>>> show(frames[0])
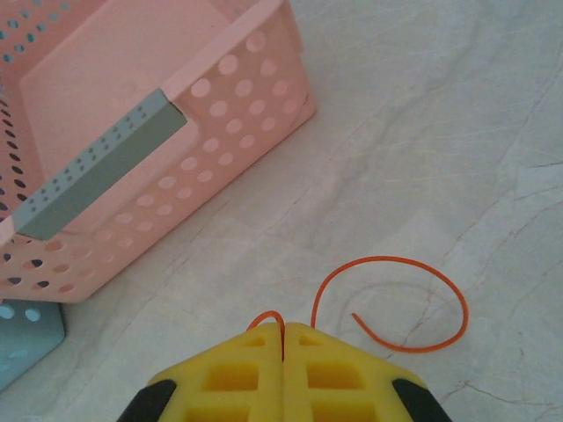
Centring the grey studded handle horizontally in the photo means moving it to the right.
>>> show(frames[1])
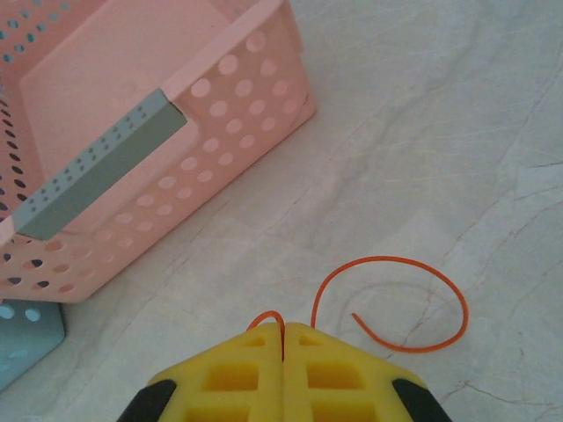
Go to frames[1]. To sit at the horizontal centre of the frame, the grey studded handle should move right.
